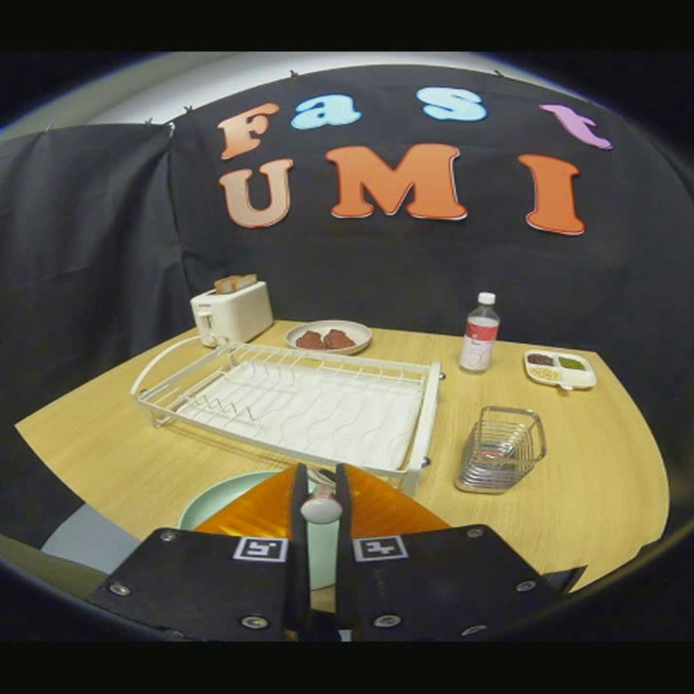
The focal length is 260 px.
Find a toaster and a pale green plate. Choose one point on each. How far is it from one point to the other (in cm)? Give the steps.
Toaster: pixel (232, 314), depth ≈ 65.6 cm
Pale green plate: pixel (228, 490), depth ≈ 26.7 cm
Offset in the image plane ≈ 28.2 cm
Depth offset = 65.6 − 26.7 = 38.9 cm
Straight-line distance = √(offset in the image plane² + depth offset²) = √(28.2² + 38.9²) = 48.0 cm
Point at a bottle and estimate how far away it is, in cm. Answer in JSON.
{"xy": [481, 321], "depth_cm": 44.0}
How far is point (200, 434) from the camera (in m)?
0.415
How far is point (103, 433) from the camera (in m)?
0.414
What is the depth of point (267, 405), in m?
0.479
